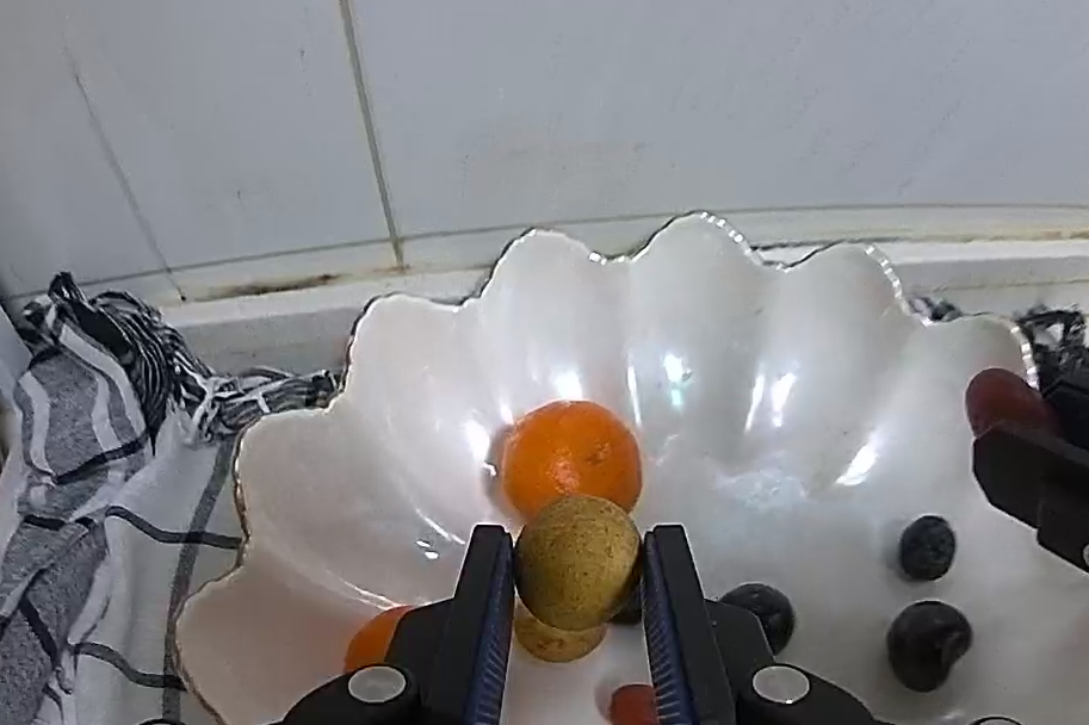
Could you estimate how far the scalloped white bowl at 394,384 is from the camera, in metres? 0.236 m
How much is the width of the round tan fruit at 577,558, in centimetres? 1.9 cm
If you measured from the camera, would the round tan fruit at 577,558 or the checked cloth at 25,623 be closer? The round tan fruit
